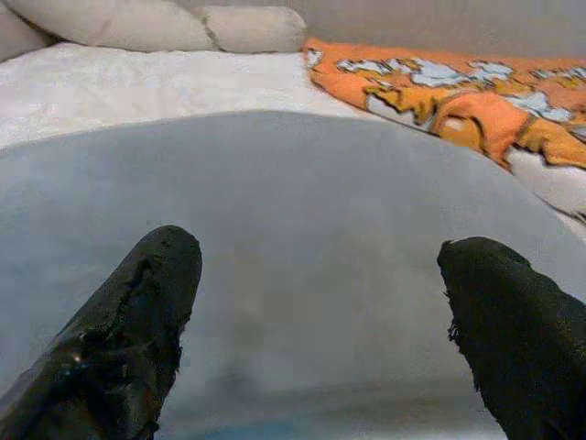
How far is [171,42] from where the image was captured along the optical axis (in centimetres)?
94.4

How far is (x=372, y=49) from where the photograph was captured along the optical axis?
94.0 centimetres

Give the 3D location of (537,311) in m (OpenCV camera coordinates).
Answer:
(0.045, 0.017, 0.068)

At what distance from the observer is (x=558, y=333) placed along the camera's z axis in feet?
0.207

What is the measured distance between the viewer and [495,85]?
76.6 cm

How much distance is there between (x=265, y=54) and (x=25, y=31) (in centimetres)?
59.0

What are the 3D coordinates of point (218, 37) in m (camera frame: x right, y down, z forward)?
(-0.194, -0.467, 0.962)

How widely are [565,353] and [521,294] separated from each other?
1.3 cm

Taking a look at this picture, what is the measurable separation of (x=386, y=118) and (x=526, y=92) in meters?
0.317

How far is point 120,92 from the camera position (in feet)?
2.326

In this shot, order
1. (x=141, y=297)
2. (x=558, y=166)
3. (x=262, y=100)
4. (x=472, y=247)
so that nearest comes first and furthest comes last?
(x=141, y=297)
(x=472, y=247)
(x=558, y=166)
(x=262, y=100)

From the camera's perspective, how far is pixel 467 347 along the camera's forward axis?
8.7 centimetres

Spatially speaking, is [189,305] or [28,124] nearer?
[189,305]

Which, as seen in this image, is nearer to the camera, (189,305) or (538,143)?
(189,305)

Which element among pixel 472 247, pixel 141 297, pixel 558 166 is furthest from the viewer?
pixel 558 166

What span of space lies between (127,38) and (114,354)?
1065mm

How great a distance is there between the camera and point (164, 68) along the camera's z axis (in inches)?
32.60

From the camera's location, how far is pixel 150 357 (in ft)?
0.227

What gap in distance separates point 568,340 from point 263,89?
0.755m

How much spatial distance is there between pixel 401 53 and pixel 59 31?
863 mm

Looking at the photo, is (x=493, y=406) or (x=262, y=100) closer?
(x=493, y=406)

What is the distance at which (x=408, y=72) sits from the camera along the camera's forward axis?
0.813 m

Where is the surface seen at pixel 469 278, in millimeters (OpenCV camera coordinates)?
(42, 15, 88)
